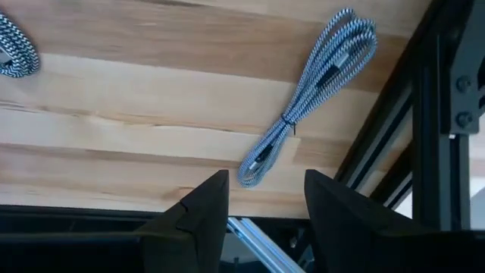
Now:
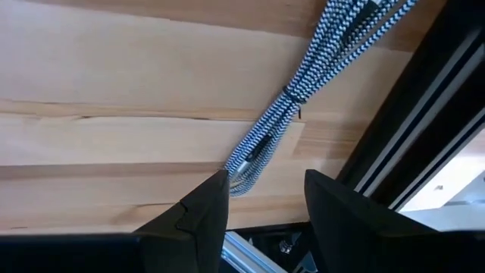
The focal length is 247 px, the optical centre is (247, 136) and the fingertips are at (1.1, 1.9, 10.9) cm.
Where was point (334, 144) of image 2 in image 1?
[325, 155]
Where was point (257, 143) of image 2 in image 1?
[262, 150]
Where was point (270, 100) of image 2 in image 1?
[273, 121]
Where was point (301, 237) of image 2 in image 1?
[306, 233]
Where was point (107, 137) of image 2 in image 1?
[167, 138]
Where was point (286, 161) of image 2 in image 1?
[288, 166]
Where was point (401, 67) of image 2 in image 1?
[372, 103]
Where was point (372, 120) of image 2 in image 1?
[354, 140]
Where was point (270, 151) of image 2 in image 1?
[273, 156]
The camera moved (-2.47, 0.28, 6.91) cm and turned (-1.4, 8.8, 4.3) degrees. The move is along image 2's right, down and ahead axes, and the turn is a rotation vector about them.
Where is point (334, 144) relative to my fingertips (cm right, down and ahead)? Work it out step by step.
In image 1: (325, 155)
Lens distortion: small
With the camera's turn undone = (325, 155) rotated by (1.4, -8.8, -4.3) degrees = (286, 144)
Shift in x = 286 − 334 = -48 px
Pixels from centre = 286 − 247 = 39 px
Depth = (focal length × move right − pixels from centre × move ahead) / shift = (247 × (-2.47) − 39 × 6.91) / (-48) = (-610.09 − 269.49) / (-48) = -879.58 / (-48) = 18.3 cm
Right of the camera = (x − centre x) × depth / focal length = (334 − 247) × 18.3 / 247 = 6.4 cm
Down from the camera = (y − centre y) × depth / focal length = (144 − 136) × 18.3 / 247 = 0.6 cm
Offset = (right, down, depth) − fingertips = (6.4, 0.6, 18.3) − (1.1, 1.9, 10.9) = (5.3, -1.3, 7.4) cm
Is that point where the fingertips would close? no
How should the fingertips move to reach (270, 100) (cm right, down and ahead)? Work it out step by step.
In image 1: (273, 121)
Lens distortion: small
With the camera's turn undone = (273, 121) rotated by (1.4, -8.8, -4.3) degrees = (234, 115)
Shift in x = 234 − 270 = -36 px
Pixels from centre = 234 − 247 = -13 px
Depth = (focal length × move right − pixels from centre × move ahead) / shift = (247 × (-2.47) − (-13) × 6.91) / (-36) = (-610.09 − (-89.83)) / (-36) = -520.26 / (-36) = 14.5 cm
Right of the camera = (x − centre x) × depth / focal length = (270 − 247) × 14.5 / 247 = 1.4 cm
Down from the camera = (y − centre y) × depth / focal length = (100 − 136) × 14.5 / 247 = -2.1 cm
Offset = (right, down, depth) − fingertips = (1.4, -2.1, 14.5) − (1.1, 1.9, 10.9) = (0.3, -4.0, 3.6) cm
Is that point where the fingertips would close? no
